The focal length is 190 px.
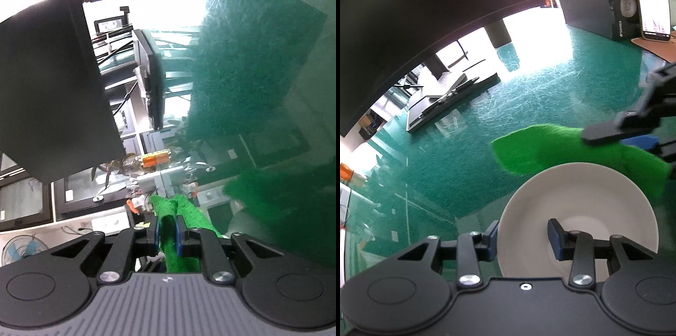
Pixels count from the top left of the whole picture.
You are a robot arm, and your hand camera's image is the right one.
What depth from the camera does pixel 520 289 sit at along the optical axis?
5.5 cm

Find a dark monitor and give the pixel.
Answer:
(369, 52)

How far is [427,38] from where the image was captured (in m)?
0.288

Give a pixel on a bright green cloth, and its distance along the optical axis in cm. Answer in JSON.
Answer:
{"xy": [549, 149], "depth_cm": 14.8}

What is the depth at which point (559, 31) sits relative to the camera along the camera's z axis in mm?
416

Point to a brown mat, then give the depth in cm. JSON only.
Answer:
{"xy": [663, 49], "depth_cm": 25.3}

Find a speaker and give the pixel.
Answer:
[623, 23]

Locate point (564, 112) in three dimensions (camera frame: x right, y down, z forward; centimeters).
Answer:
(7.7, -7.8, 25.3)

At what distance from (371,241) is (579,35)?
0.641 meters

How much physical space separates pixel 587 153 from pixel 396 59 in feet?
1.266

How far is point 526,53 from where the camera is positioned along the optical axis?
39.1 cm

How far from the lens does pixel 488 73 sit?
368mm

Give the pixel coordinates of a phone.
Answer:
[655,20]

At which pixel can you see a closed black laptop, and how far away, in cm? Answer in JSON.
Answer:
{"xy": [445, 103], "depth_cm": 36.9}

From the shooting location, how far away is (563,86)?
284mm

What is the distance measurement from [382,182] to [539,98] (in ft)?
1.145

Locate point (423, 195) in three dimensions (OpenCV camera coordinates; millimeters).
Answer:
(-130, 41, 273)

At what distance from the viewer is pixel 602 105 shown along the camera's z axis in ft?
0.779

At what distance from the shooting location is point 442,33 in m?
0.291

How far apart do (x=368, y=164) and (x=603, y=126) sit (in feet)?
1.773

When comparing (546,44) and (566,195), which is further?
(546,44)

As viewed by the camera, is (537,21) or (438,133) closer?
(438,133)
